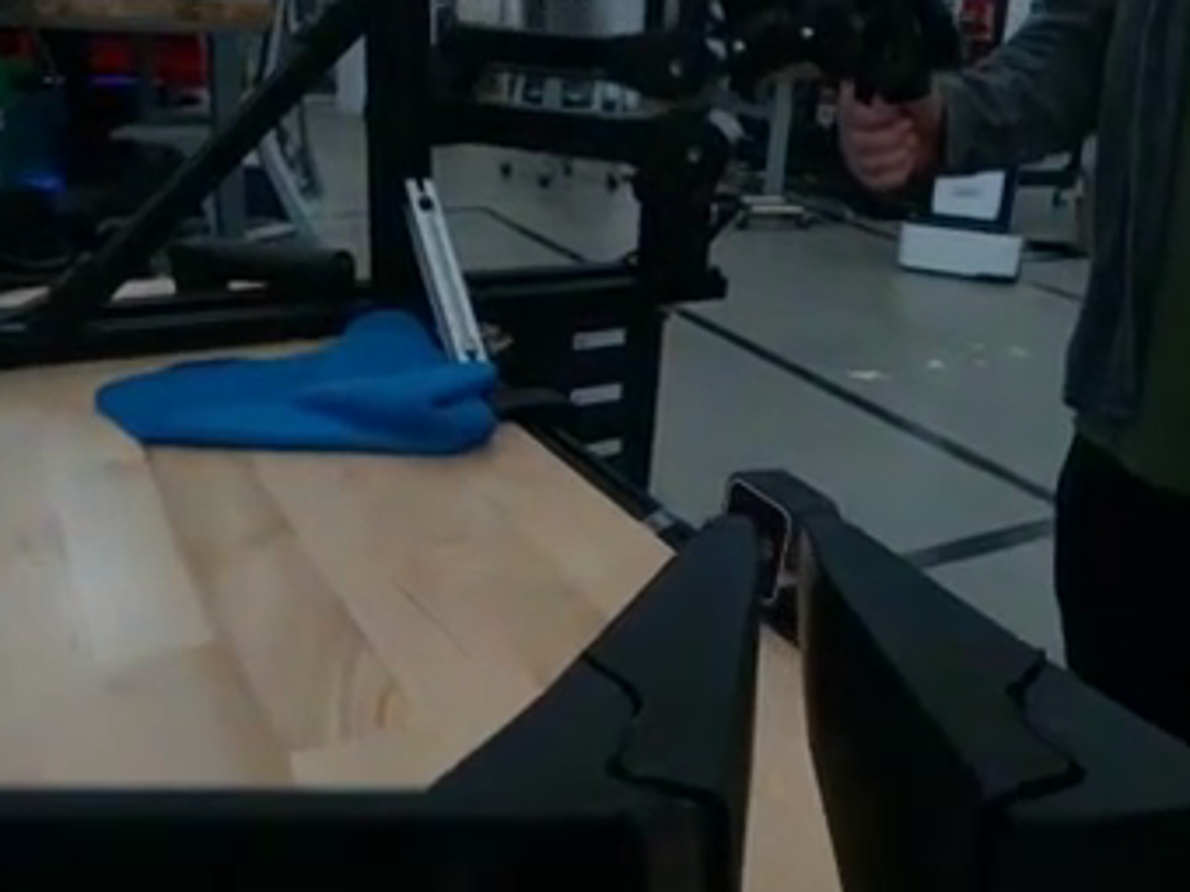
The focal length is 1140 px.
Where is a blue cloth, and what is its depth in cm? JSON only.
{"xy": [376, 393], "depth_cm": 63.0}
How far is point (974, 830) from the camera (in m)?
0.064
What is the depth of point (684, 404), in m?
3.233
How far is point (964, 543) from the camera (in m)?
2.553
